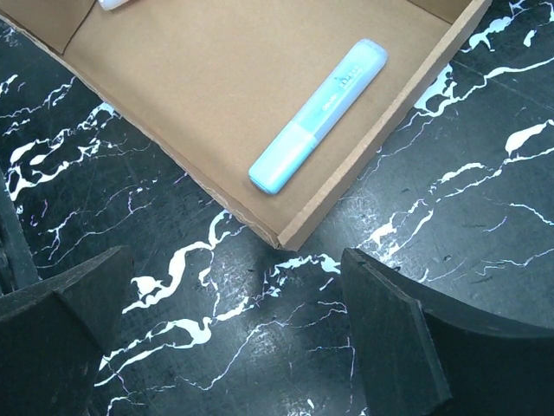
Please identify which of the highlighter at pixel (294, 143) and the box is nearest the camera. Tell me briefly. The highlighter, I think.
I'd like to know the width of the highlighter at pixel (294, 143). Tell me briefly. Close to 0.9 inches.
What would the highlighter at pixel (294, 143) measure tip to tip? Tell me briefly. around 4.7 inches
